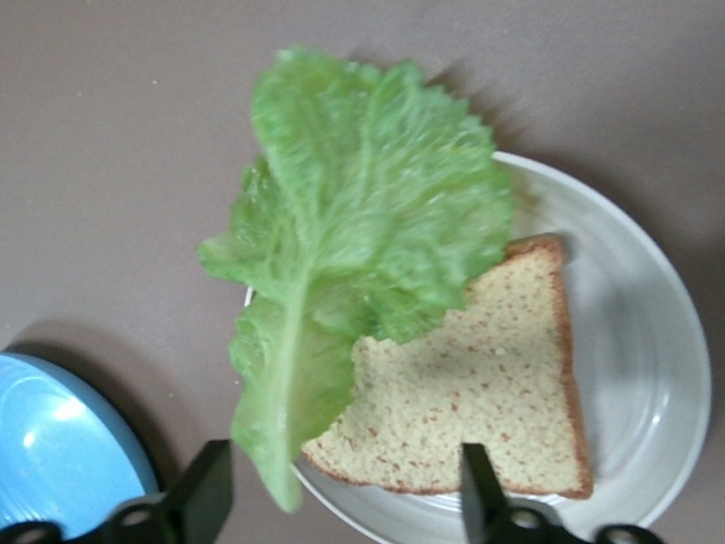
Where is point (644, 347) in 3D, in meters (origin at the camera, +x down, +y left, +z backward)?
(0.030, -0.112, -0.195)

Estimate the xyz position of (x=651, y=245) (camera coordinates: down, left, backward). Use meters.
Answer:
(-0.009, -0.099, -0.169)

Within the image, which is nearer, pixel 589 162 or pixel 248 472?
pixel 589 162

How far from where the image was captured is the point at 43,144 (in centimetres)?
29.8

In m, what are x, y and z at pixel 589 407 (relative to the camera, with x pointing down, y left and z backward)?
(0.059, -0.099, -0.215)

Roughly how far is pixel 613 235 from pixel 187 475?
159 millimetres

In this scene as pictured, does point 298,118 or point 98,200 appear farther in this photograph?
point 98,200

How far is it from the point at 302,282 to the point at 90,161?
171 millimetres

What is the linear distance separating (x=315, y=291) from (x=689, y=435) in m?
0.153

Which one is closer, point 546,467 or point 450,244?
point 450,244

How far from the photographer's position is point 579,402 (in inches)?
8.17

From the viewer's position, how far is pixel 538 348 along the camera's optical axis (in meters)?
0.199

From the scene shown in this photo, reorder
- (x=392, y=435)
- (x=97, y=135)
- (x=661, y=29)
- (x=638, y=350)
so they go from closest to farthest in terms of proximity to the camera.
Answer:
(x=661, y=29) < (x=638, y=350) < (x=392, y=435) < (x=97, y=135)

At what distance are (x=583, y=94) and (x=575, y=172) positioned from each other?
0.096 feet

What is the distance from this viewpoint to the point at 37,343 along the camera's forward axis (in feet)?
1.156

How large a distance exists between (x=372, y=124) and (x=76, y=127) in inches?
7.51

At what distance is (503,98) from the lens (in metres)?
0.200

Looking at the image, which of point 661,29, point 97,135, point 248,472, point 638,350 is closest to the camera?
point 661,29

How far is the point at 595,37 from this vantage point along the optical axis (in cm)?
18.2

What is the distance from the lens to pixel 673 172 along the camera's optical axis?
184mm

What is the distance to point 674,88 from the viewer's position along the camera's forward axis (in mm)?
177

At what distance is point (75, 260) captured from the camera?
315mm

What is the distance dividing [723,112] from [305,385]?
18.2cm
